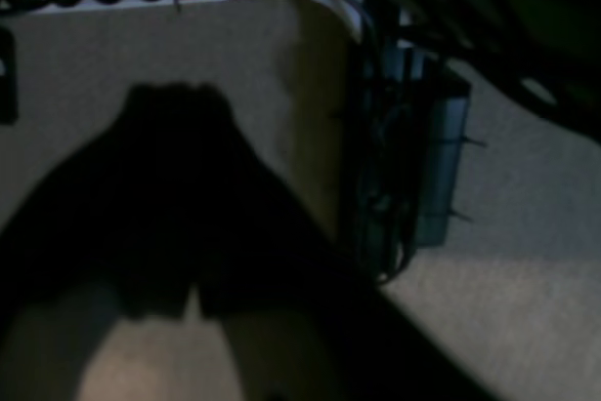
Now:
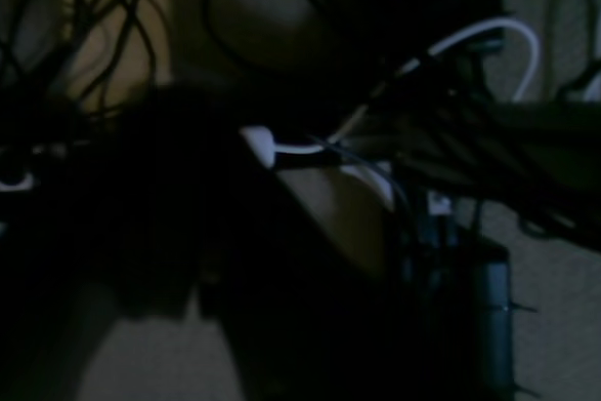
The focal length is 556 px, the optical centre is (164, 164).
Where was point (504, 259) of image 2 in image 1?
[464, 93]
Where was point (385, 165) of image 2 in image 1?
out of view
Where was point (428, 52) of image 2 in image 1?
out of view
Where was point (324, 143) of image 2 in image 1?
out of view
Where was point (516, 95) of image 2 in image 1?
out of view
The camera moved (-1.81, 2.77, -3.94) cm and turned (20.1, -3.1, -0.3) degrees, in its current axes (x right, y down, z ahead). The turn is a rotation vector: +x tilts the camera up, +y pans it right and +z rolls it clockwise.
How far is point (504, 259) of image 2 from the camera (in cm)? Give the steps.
Same point in image 1: (464, 93)
Lens distortion: small
Without the rotation = (464, 93) rotated by (-20.1, 3.1, 0.3) degrees = (510, 293)
Shift in y = 293 − 259 = 34 px
Pixels from centre = 293 − 164 = 129 px
Depth = (focal length × move down − pixels from centre × move ahead) ÷ shift = (556 × 2.77 − 129 × (-3.94)) ÷ 34 = (1540.12 − (-508.26)) ÷ 34 = 2048.38 ÷ 34 = 60.2 cm
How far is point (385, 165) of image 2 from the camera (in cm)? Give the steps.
Same point in image 1: out of view, so can't triangulate
Estimated depth ≈ 60.4 cm
